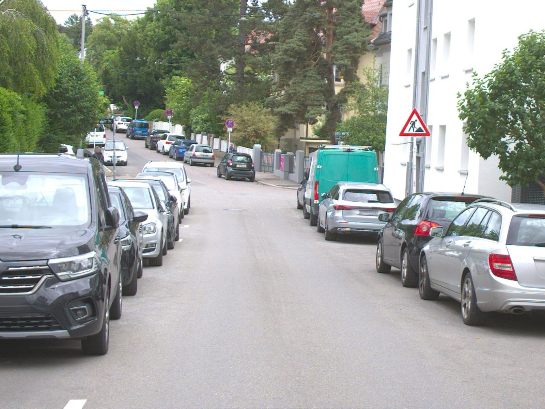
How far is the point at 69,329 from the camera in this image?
9.42 meters

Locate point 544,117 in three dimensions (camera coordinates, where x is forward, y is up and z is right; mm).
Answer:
(25848, 1917, 6038)

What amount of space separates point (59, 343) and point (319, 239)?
2006 centimetres

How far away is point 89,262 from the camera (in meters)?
9.69

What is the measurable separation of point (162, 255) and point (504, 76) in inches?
492

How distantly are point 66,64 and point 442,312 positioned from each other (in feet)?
75.5

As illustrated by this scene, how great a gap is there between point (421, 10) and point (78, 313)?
33.1 meters

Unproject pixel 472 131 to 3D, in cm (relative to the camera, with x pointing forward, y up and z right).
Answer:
(3136, 196, 540)

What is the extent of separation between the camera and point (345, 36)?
207 feet

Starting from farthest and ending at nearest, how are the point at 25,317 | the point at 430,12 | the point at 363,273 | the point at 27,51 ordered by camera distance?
the point at 430,12 > the point at 27,51 > the point at 363,273 > the point at 25,317

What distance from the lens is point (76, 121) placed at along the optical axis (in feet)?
134

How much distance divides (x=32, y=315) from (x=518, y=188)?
2136 cm

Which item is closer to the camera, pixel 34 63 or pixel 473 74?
pixel 473 74

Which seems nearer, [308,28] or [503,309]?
[503,309]

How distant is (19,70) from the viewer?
1333 inches

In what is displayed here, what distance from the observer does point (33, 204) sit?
12563 millimetres

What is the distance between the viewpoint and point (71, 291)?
9552 mm

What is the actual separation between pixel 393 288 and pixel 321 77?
151ft

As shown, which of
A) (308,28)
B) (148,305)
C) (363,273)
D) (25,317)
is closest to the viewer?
(25,317)

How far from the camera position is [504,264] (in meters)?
12.5

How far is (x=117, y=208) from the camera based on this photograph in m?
12.5

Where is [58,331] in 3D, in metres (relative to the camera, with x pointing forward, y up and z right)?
(9.35, -1.01, -1.71)

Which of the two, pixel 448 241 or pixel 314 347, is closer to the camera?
pixel 314 347
